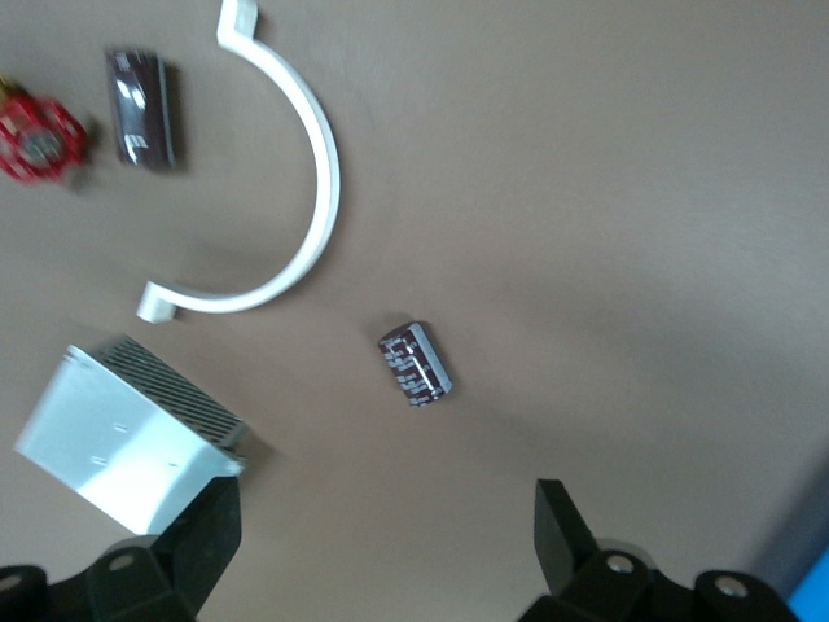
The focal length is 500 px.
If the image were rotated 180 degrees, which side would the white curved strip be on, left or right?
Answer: right
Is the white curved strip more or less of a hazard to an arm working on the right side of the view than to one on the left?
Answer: less
